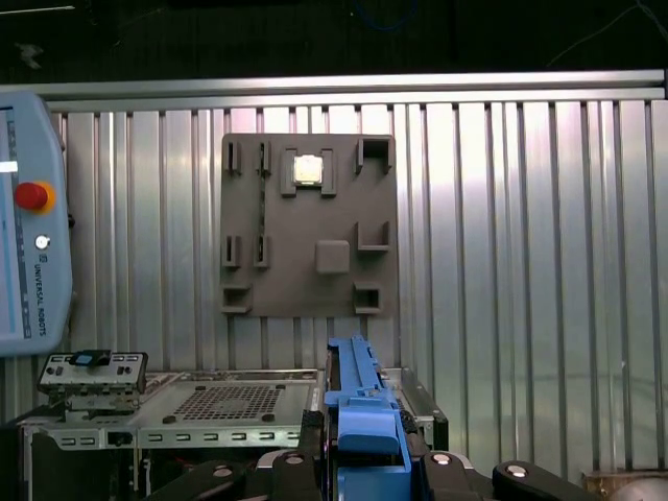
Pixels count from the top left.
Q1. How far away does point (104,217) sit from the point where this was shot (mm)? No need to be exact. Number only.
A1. 497

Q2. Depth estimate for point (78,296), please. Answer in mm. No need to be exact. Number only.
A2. 494

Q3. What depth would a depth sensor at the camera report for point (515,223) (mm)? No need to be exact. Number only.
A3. 500

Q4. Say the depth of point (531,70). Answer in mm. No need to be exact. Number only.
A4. 1353

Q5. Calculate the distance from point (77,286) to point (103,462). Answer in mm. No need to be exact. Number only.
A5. 205

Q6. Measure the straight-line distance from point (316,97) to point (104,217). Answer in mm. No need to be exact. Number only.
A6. 295

